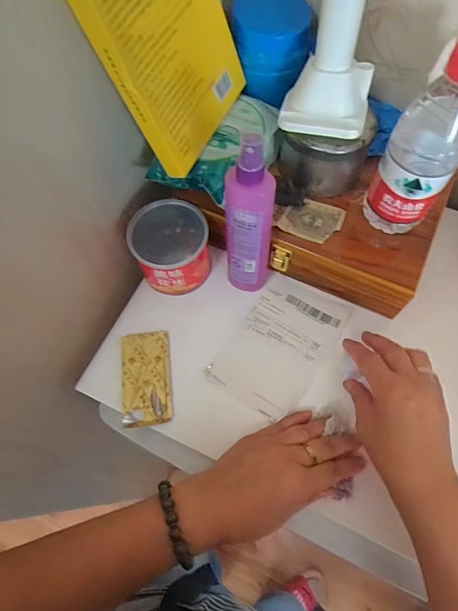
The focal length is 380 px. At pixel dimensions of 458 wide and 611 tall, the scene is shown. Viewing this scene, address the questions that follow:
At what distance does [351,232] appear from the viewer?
40.1 cm

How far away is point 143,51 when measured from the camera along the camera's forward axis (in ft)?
0.962

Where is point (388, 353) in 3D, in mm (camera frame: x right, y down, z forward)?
(147, 44, 351)

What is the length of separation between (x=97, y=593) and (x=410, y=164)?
0.419m

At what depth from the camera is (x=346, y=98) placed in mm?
361

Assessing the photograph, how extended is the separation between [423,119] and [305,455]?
29.7 cm

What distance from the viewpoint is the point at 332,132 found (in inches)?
14.28

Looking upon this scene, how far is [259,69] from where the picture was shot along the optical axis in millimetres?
399

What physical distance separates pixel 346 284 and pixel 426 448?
0.583 feet

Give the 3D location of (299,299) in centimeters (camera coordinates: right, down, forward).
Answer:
(8.1, -0.7, 44.1)

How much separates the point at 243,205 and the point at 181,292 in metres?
0.153

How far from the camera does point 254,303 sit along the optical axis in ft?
1.441

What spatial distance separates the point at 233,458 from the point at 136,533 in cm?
9.8

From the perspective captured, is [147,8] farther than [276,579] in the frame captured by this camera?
No

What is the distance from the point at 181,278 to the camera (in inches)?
16.17

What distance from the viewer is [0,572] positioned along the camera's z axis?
0.935 feet

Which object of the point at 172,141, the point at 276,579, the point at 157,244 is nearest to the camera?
the point at 172,141

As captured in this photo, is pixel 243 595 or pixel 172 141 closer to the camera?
pixel 172 141

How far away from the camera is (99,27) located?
0.258 metres

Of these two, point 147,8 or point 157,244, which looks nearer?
point 147,8

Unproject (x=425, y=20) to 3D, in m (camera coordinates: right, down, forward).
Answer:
(0.191, -0.278, 0.371)

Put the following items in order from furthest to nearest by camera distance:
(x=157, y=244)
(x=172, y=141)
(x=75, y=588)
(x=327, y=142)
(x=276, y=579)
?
(x=276, y=579), (x=157, y=244), (x=327, y=142), (x=172, y=141), (x=75, y=588)

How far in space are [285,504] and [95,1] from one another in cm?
39.7
